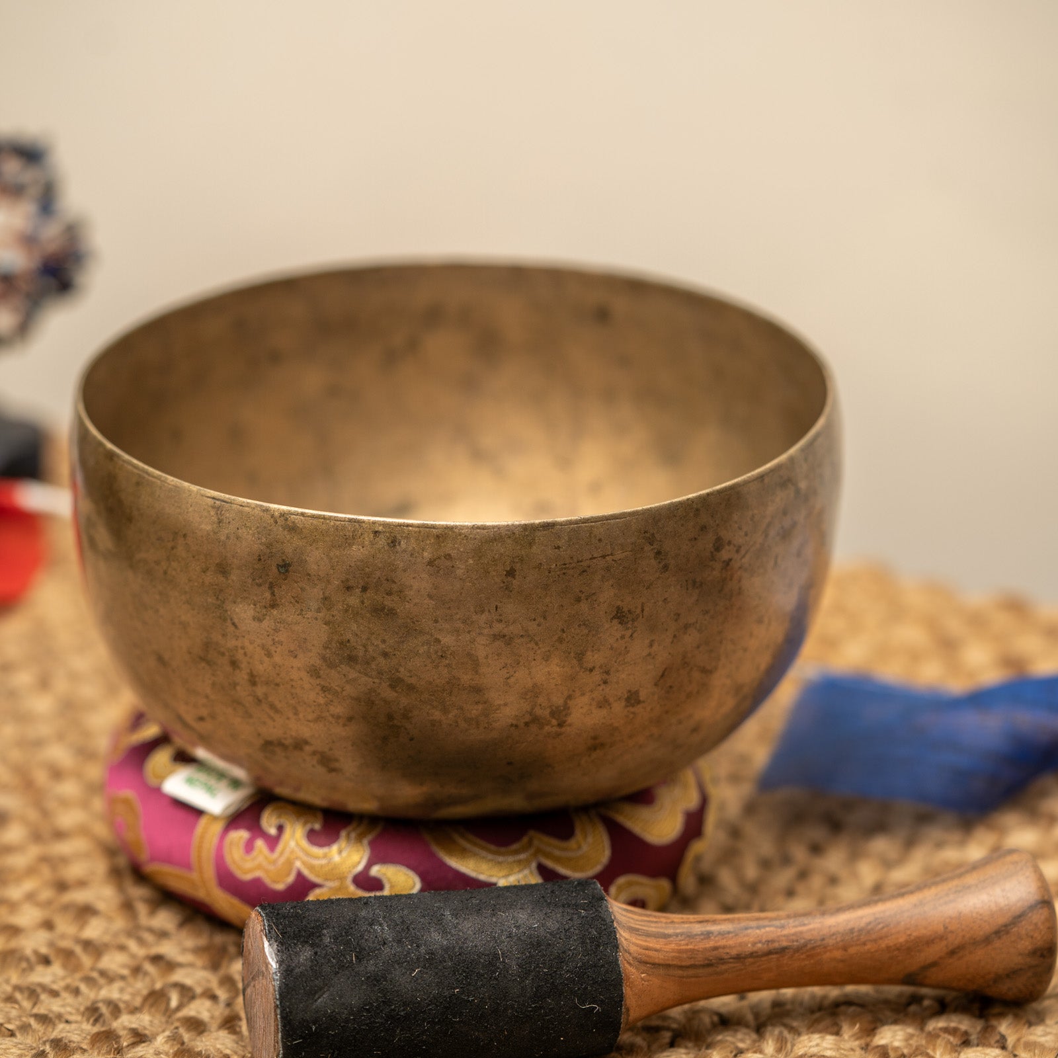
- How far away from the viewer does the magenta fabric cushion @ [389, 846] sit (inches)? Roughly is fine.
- 18 in.
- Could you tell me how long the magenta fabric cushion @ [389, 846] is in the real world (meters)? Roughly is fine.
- 0.14 m.
